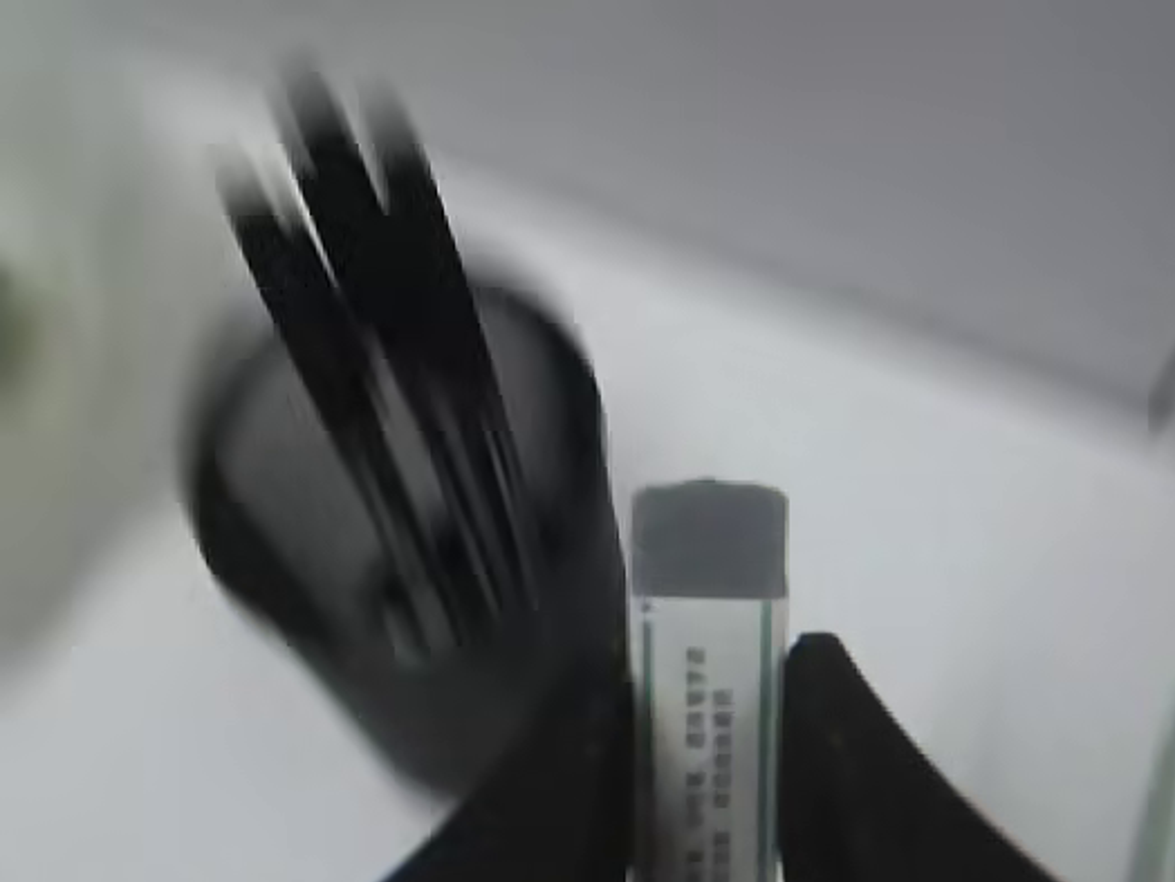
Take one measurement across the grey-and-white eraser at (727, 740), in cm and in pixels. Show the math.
True span ≈ 1.3 cm
Opposite edges: (640, 740), (776, 740)
Span in pixels = 776 - 640 = 136 px
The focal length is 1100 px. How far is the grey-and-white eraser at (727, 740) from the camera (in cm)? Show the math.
Distance = focal length * true span / span in pixels = 1100 * 1.3 / 136 = 10.5 cm
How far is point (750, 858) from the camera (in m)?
0.106
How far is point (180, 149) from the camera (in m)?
0.338
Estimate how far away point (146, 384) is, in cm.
29.7
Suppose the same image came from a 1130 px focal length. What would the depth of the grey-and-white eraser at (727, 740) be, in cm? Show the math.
Distance = focal length * true span / span in pixels = 1130 * 1.3 / 136 = 10.8 cm
